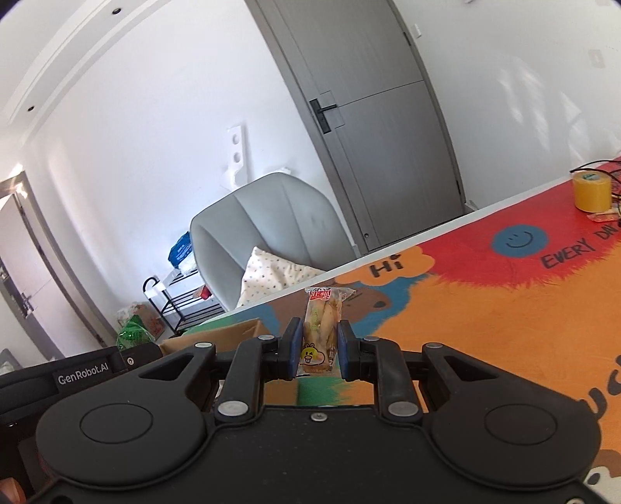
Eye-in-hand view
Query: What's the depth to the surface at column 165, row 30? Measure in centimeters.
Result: 130.5 centimeters.
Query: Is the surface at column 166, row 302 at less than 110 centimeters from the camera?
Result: No.
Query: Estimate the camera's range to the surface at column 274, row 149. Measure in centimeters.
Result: 172.3 centimeters.
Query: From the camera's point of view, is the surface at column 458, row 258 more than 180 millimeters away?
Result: Yes.
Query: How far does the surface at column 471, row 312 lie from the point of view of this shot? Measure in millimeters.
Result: 294 millimeters.
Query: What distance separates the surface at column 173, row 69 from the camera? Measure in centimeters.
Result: 145.2 centimeters.
